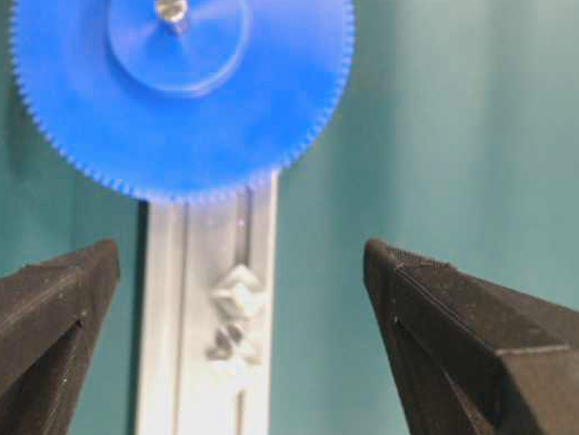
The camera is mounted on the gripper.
[request] Distance of the surface at (86, 427) from the lens? No need to be exact. Spell it out.
[reply] thirty-seven centimetres
[request] How much distance lies between the surface at (88, 28) and the surface at (119, 197), point to point? No need to be exact. Spell it out.
[reply] nine centimetres
[request] Find the distance between the surface at (86, 427) and the surface at (451, 129). No need to be exact. Spell it out.
[reply] twenty-five centimetres
[request] Depth to the surface at (505, 11), please. No need to be exact. Spell it out.
[reply] thirty-nine centimetres
